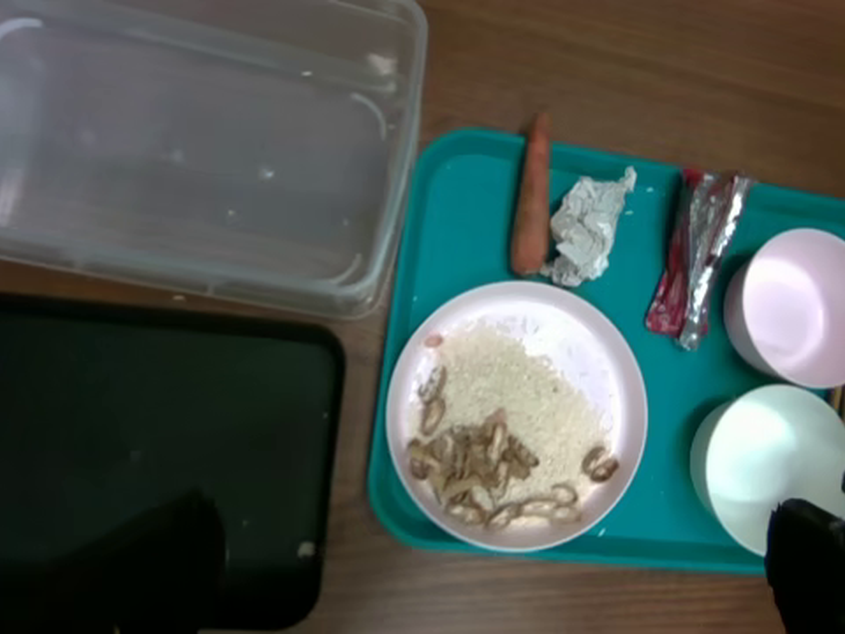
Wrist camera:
Query: The carrot near <534, 213>: nearer than 240 millimetres to the end effector's fingertips?
Result: no
